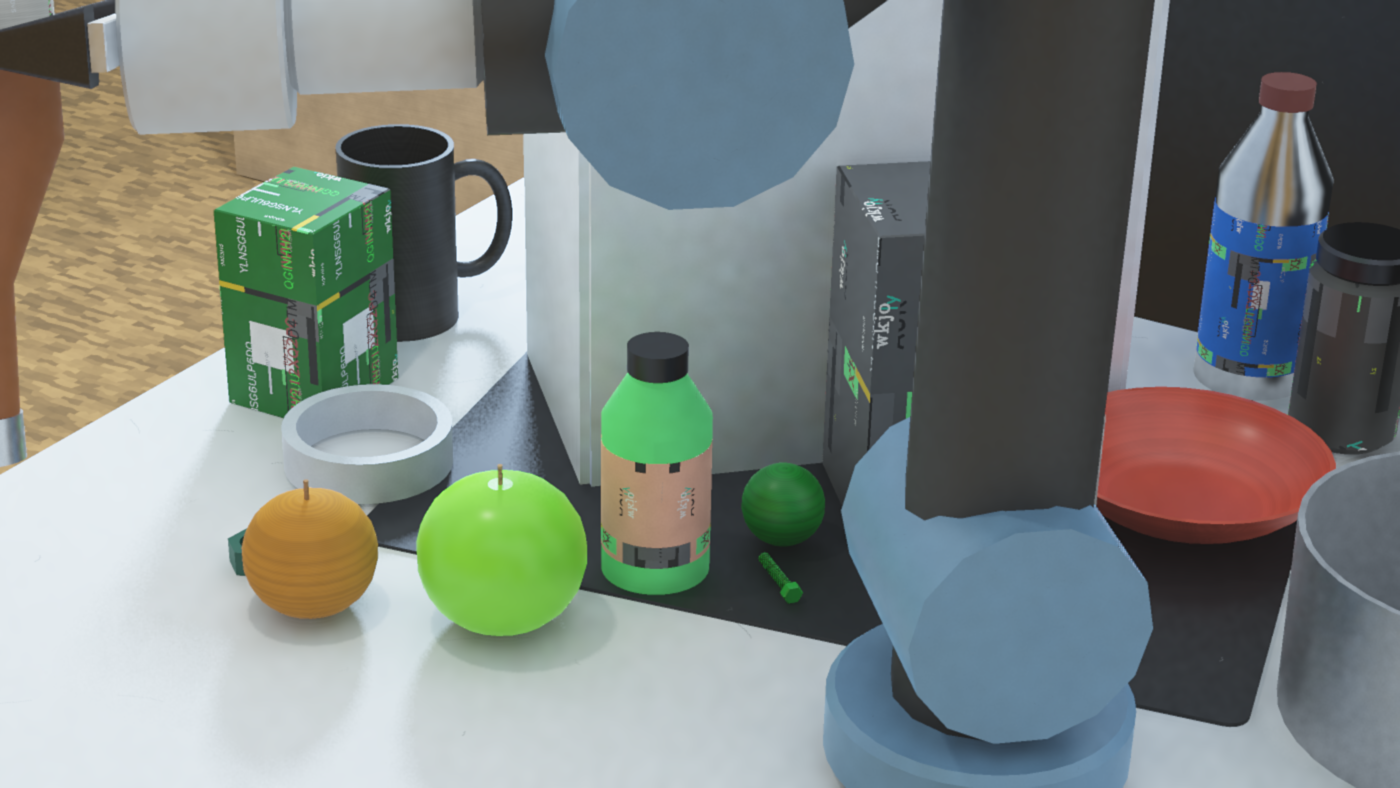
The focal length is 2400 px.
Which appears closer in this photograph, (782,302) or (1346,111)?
(782,302)

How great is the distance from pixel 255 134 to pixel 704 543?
2.59 m

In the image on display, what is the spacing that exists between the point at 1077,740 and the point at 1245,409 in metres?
0.35

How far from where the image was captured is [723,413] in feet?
4.21

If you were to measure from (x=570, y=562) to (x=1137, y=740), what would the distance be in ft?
0.90

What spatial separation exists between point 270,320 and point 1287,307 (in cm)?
57.4

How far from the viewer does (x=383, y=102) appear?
349.3 centimetres

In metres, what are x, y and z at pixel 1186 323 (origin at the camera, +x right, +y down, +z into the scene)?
(0.345, -0.050, 1.703)

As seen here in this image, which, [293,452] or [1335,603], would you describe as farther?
[293,452]

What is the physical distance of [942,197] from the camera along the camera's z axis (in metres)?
0.94

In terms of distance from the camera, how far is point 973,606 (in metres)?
0.97

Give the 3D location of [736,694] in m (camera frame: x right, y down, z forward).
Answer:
(0.017, 0.140, 1.118)

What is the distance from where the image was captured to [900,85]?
1221mm

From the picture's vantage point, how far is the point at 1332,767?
3.514 feet

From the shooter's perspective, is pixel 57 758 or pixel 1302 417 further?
pixel 1302 417

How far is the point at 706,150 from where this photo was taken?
0.83 metres

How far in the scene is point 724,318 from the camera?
125.8 centimetres

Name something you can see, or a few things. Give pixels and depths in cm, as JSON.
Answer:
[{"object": "jar", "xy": [1351, 340], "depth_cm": 130.1}, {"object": "bowl", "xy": [1204, 465], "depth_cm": 130.9}]
